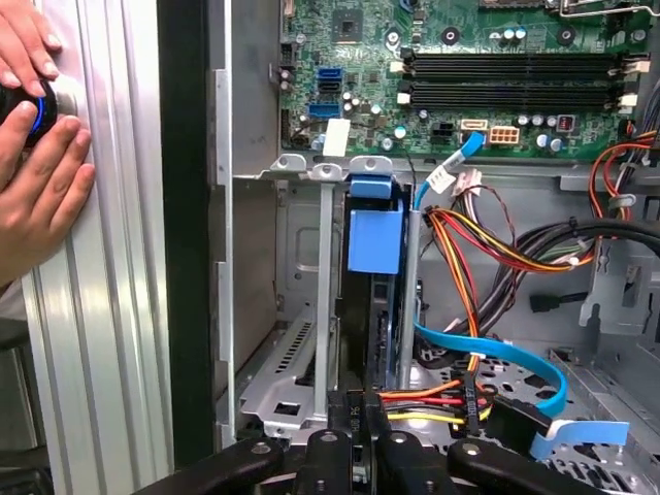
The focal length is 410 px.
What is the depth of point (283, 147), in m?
0.31
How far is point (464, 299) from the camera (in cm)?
25.5
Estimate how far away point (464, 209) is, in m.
0.29
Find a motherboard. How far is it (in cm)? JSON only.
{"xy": [423, 74], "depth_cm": 27.8}
